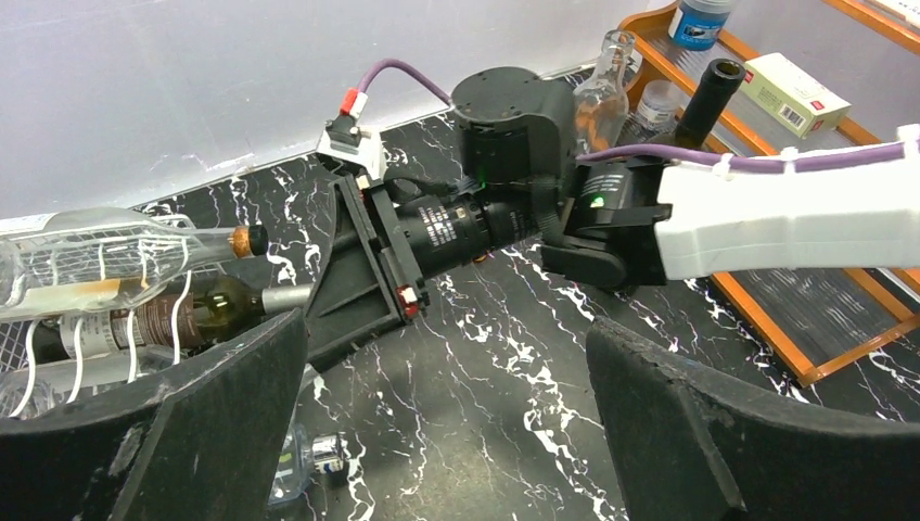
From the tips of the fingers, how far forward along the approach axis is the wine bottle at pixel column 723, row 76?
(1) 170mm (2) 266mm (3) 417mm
2

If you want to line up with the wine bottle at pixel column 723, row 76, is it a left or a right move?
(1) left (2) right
2

